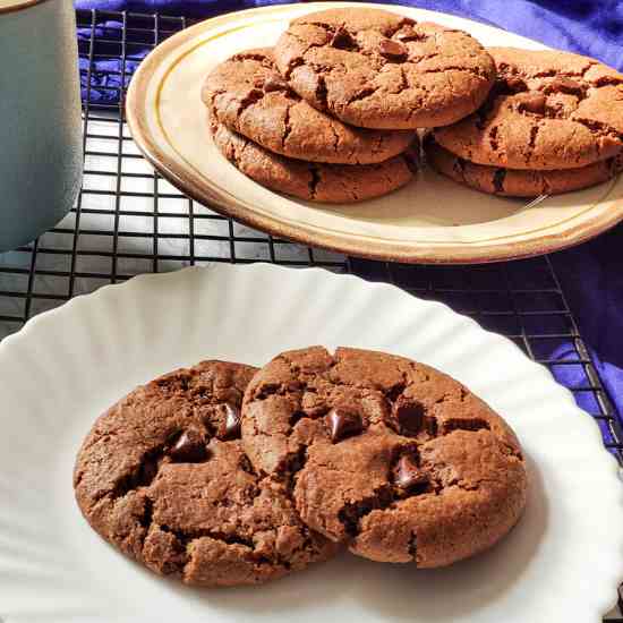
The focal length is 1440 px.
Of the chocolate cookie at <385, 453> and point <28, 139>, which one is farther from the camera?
Point <28, 139>.
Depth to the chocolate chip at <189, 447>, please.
379 mm.
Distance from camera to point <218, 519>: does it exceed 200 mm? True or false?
True.
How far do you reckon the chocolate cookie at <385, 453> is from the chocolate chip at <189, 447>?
52 mm.
